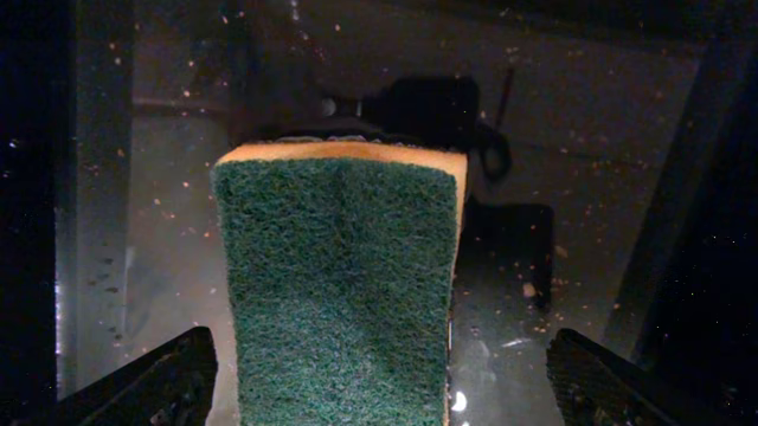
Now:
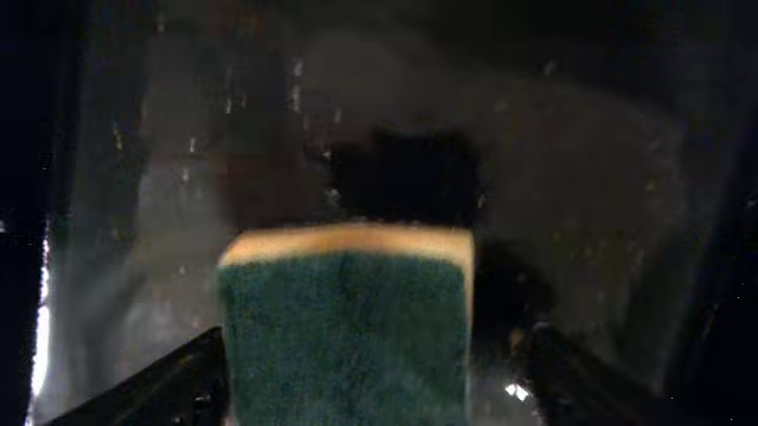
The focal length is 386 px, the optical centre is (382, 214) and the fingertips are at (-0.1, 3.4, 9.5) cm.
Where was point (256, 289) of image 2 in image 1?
[253, 184]
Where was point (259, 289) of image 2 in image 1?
[256, 184]
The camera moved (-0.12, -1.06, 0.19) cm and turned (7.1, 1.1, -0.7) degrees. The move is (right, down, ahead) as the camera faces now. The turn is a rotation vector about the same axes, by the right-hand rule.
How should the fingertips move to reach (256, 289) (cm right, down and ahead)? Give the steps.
Same point in image 1: (253, 184)
Lens distortion: small
With the camera's turn undone = (253, 184) rotated by (-7.1, -1.1, 0.7) degrees = (245, 230)
Shift in y = 230 − 289 = -59 px
Pixels from centre = 230 − 214 = 16 px
Depth = (focal length × move down − pixels from centre × move ahead) / shift = (386 × (-1.06) − 16 × 0.19) / (-59) = (-409.16 − 3.04) / (-59) = -412.2 / (-59) = 7.0 cm
Right of the camera = (x − centre x) × depth / focal length = (256 − 382) × 7.0 / 386 = -2.3 cm
Down from the camera = (y − centre y) × depth / focal length = (289 − 214) × 7.0 / 386 = 1.4 cm
Offset = (right, down, depth) − fingertips = (-2.3, 1.4, 7.0) − (-0.1, 3.4, 9.5) = (-2.2, -2.0, -2.5) cm
Would the fingertips close on that exact spot? no
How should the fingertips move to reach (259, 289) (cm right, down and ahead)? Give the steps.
Same point in image 1: (256, 184)
Lens distortion: small
With the camera's turn undone = (256, 184) rotated by (-7.1, -1.1, 0.7) degrees = (248, 230)
Shift in y = 230 − 289 = -59 px
Pixels from centre = 230 − 214 = 16 px
Depth = (focal length × move down − pixels from centre × move ahead) / shift = (386 × (-1.06) − 16 × 0.19) / (-59) = (-409.16 − 3.04) / (-59) = -412.2 / (-59) = 7.0 cm
Right of the camera = (x − centre x) × depth / focal length = (259 − 382) × 7.0 / 386 = -2.2 cm
Down from the camera = (y − centre y) × depth / focal length = (289 − 214) × 7.0 / 386 = 1.4 cm
Offset = (right, down, depth) − fingertips = (-2.2, 1.4, 7.0) − (-0.1, 3.4, 9.5) = (-2.1, -2.0, -2.5) cm
Would the fingertips close on that exact spot? no
